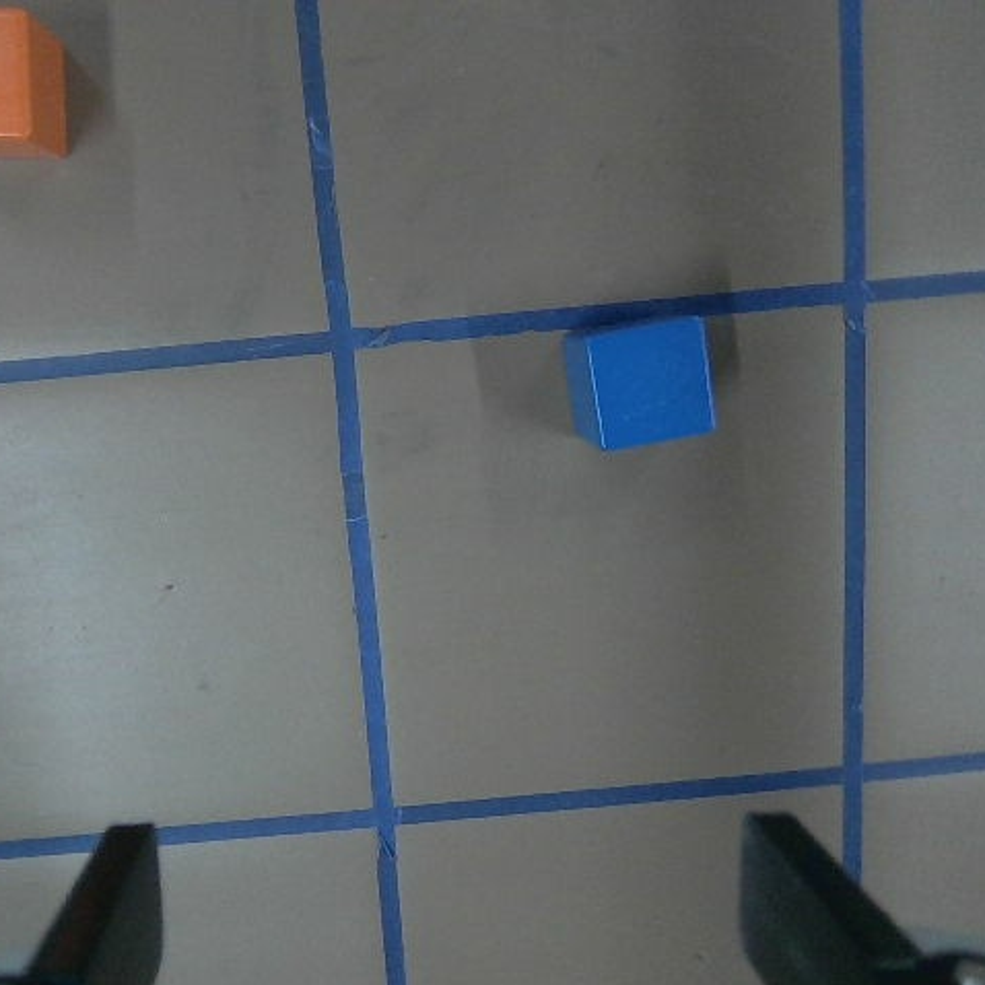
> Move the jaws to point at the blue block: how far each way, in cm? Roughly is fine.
10 cm right and 8 cm up.
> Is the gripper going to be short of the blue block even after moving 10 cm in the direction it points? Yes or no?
Yes.
